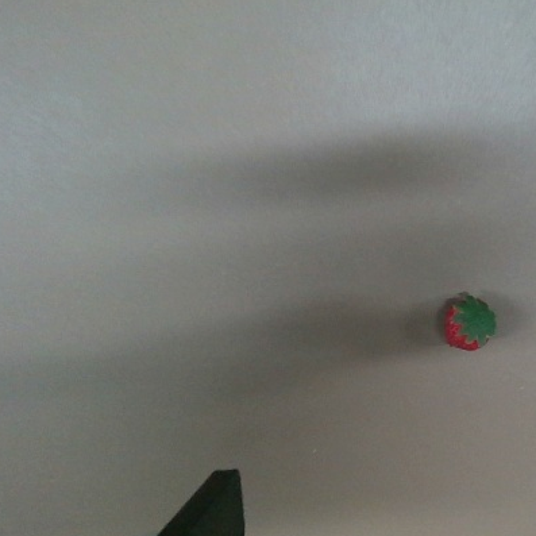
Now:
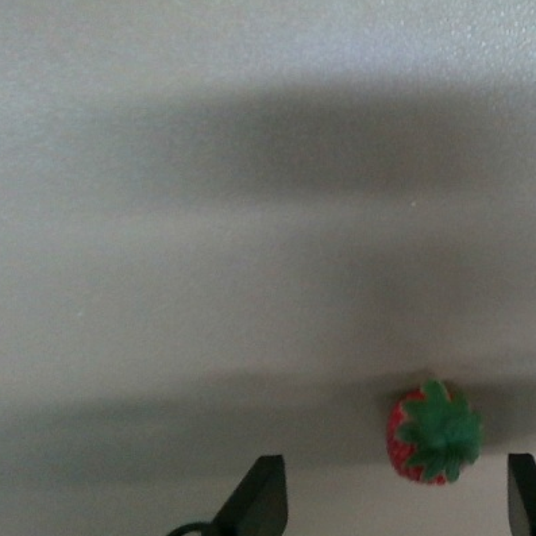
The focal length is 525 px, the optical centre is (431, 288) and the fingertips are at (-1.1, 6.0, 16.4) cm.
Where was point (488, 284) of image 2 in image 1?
[498, 241]
